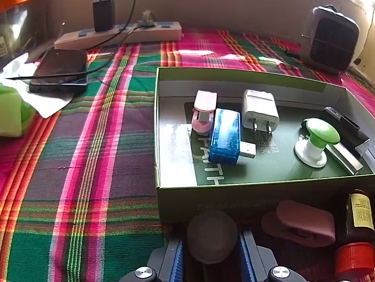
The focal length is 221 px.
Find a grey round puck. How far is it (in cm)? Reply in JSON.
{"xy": [212, 245], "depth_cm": 11.3}
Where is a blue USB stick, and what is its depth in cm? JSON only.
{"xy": [226, 137], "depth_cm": 16.6}
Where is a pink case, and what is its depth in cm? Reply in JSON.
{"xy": [303, 222], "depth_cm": 12.0}
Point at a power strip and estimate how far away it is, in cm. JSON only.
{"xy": [120, 35], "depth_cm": 33.1}
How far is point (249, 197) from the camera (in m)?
0.122
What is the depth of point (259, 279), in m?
0.074
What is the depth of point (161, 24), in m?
0.365
